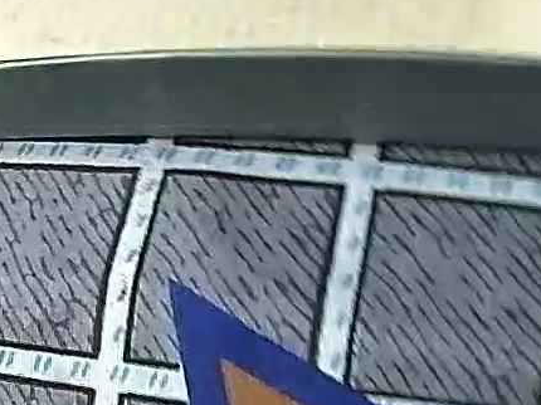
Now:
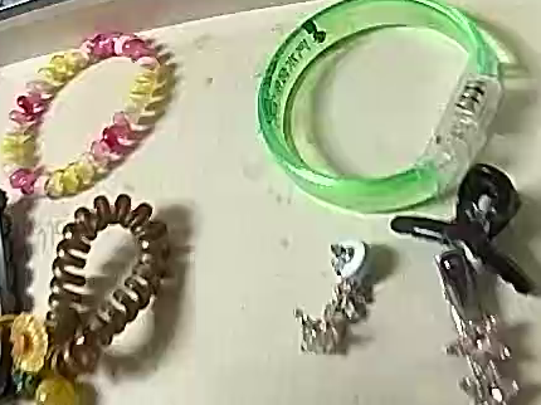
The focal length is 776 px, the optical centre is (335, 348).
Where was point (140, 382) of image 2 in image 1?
out of view
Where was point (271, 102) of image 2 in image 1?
out of view
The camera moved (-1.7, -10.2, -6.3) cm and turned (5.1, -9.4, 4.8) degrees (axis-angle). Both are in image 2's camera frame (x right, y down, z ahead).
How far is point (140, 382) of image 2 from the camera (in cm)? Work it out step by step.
Match in image 1: out of view, so can't triangulate
Estimated depth ≈ 24.3 cm
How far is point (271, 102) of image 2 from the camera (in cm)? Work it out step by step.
Match in image 1: out of view, so can't triangulate
Estimated depth ≈ 23.9 cm
